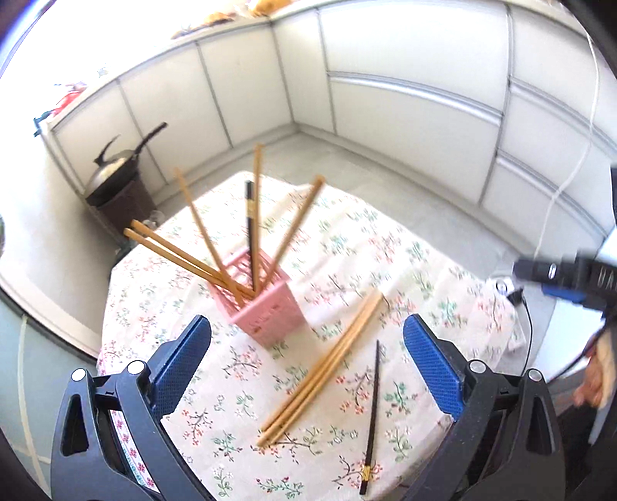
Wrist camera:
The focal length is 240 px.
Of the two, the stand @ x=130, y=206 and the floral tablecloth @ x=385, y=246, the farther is the stand.
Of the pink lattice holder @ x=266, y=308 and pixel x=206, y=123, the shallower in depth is the pink lattice holder @ x=266, y=308.
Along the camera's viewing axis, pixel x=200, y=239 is 17.2 inches out.
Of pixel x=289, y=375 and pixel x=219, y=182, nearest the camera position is pixel x=289, y=375.
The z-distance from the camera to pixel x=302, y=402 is 9.2 inches.
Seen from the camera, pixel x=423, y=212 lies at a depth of 29.8 inches.
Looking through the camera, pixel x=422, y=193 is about 32.2 inches away.
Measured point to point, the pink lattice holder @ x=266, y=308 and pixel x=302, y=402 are 4.8 inches apart.
